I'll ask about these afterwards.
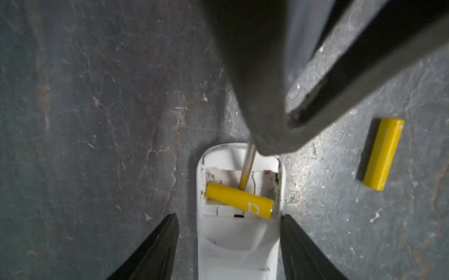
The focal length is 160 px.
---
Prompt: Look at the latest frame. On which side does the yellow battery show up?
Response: Right.

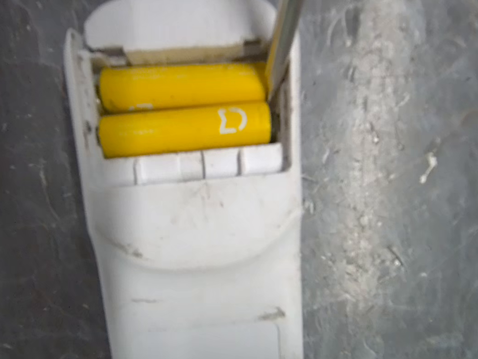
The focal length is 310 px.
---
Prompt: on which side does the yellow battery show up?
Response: Left.

